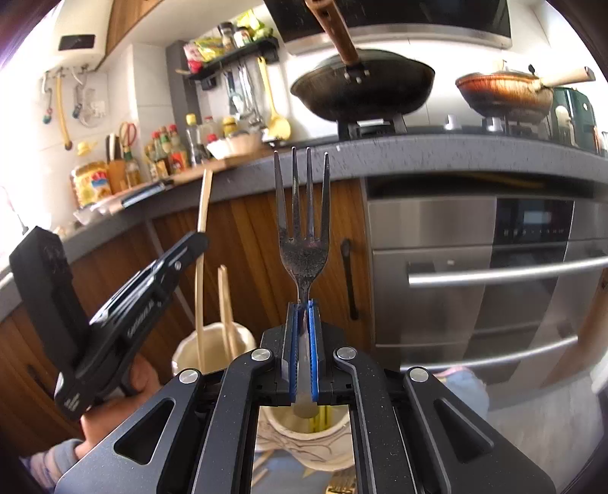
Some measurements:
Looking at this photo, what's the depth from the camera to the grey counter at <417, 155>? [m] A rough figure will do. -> 0.24 metres.
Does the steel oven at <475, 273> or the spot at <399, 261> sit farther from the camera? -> The spot at <399, 261>.
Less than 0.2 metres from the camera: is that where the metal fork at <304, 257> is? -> Yep.
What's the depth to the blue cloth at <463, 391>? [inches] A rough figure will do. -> 8 inches.
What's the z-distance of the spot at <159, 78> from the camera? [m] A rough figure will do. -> 0.69 metres.
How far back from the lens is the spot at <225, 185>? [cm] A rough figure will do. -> 33 centimetres.
